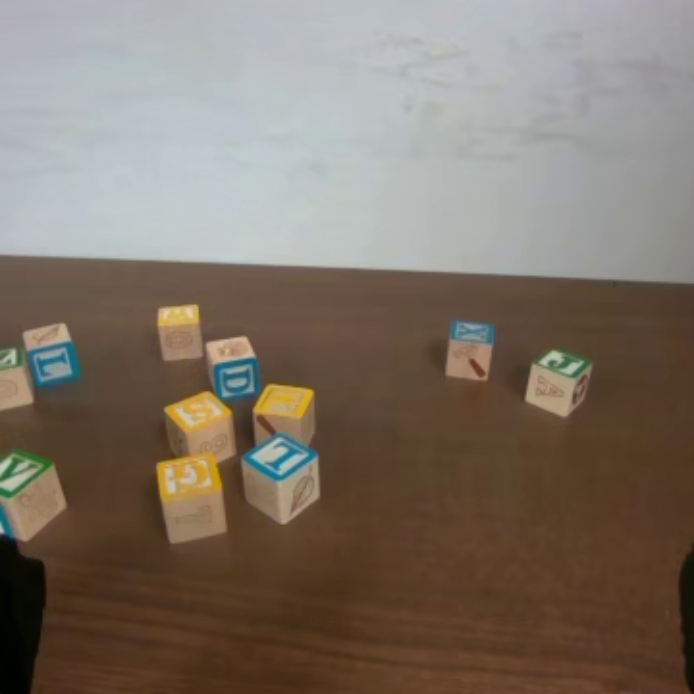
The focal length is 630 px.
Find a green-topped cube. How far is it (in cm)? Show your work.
Pixel: (558, 382)
Edges: (528, 375), (586, 390)
Span in the image = √((586 - 528)² + (390 - 375)²) = 60 px
Real span ≈ 3.8 cm
Depth = focal length · real span / span in the image = 630 · 3.8 / 60 = 39.9 cm
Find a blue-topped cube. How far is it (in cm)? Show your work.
Pixel: (473, 349)
Edges: (465, 379), (473, 322)
Span in the image = √((473 - 465)² + (379 - 322)²) = 58 px
Real span ≈ 4.3 cm
Depth = focal length · real span / span in the image = 630 · 4.3 / 58 = 46.7 cm
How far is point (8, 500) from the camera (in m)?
0.308
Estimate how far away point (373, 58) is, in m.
0.531
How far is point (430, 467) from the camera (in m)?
0.374
